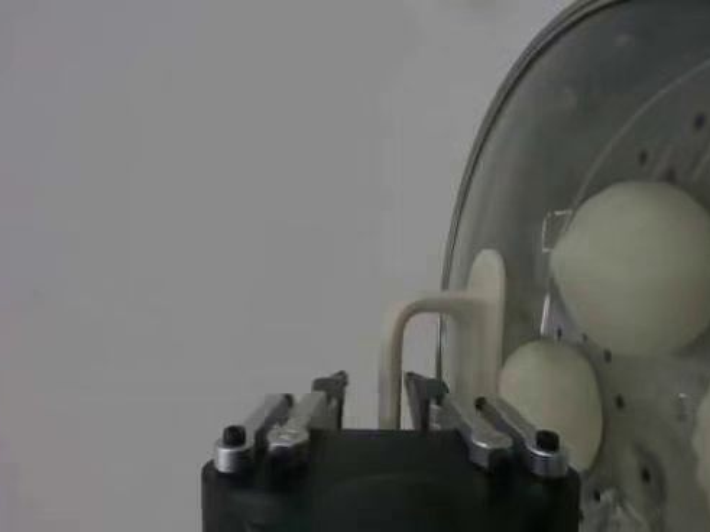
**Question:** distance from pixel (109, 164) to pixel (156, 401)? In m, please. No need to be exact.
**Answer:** 0.24 m

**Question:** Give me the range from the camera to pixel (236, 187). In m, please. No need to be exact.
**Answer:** 0.47 m

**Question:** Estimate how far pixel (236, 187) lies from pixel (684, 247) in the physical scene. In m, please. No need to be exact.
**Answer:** 0.38 m

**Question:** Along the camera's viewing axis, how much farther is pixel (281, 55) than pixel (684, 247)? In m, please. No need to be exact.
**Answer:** 0.29 m

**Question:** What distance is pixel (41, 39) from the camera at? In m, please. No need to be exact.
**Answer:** 0.46 m

